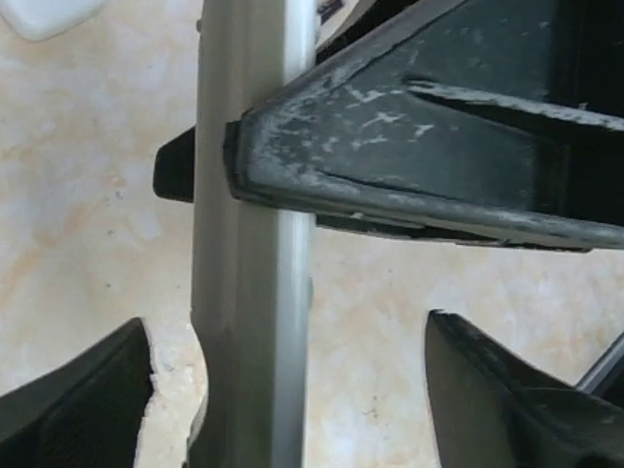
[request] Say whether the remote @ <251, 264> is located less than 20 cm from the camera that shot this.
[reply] Yes.
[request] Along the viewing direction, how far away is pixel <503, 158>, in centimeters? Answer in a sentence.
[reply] The distance from the camera to pixel <503, 158> is 12.9 cm.
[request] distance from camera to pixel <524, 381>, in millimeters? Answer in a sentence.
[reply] The range from the camera to pixel <524, 381> is 109 mm.
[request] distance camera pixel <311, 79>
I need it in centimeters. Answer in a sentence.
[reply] The distance from the camera to pixel <311, 79> is 11.0 cm.
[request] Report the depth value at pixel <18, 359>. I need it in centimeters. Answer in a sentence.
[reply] Looking through the camera, pixel <18, 359> is about 26.9 cm away.
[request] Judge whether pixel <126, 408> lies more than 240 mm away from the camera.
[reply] No.
